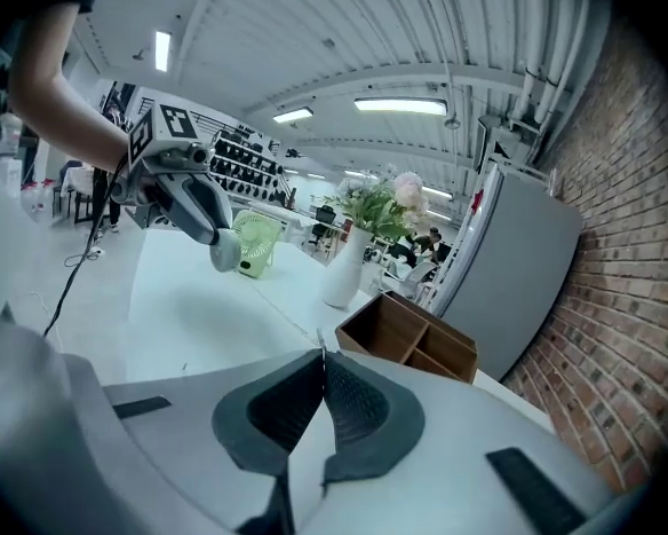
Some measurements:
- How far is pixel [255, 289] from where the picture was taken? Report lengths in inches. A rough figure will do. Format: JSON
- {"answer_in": 15}
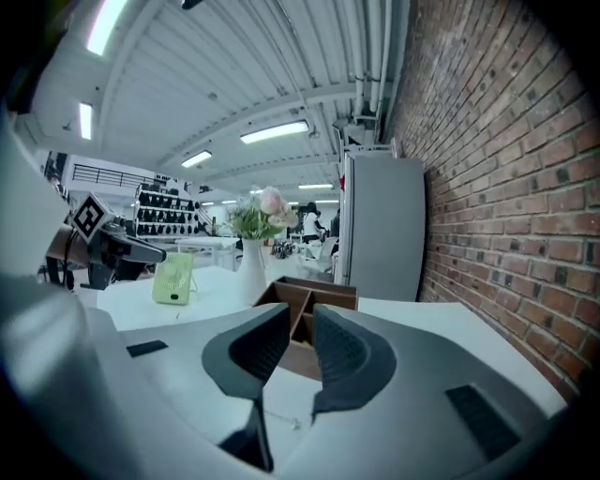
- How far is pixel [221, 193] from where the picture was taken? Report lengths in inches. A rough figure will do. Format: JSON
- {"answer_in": 165}
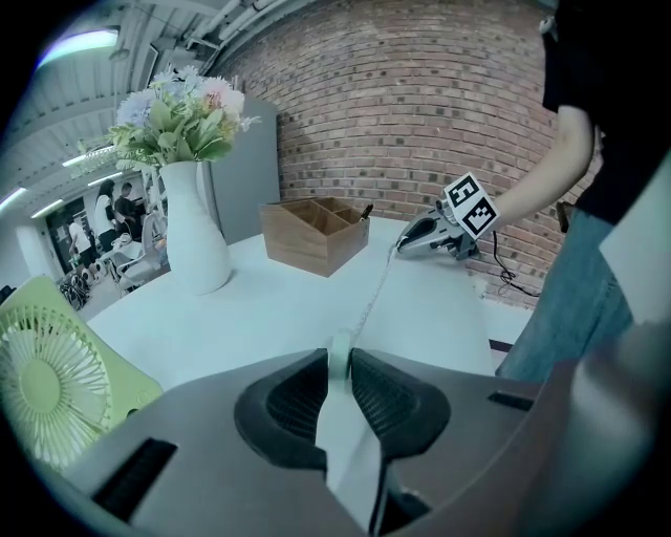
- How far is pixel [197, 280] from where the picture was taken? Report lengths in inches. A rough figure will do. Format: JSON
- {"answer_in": 8}
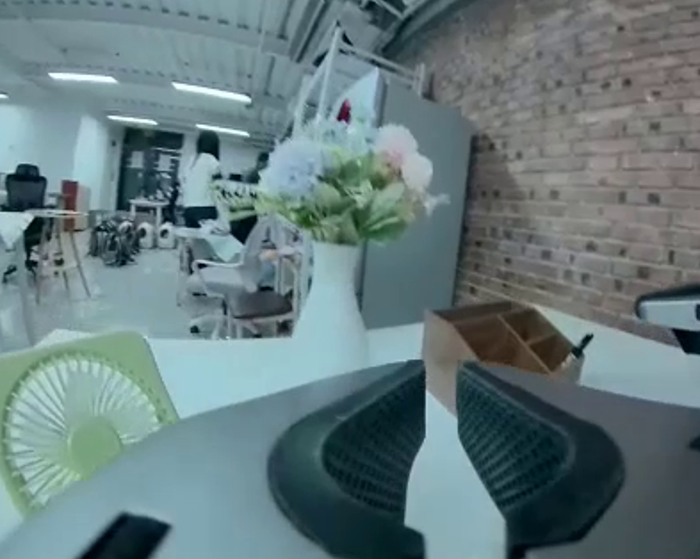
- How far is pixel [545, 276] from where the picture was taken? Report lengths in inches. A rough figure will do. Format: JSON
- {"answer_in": 33}
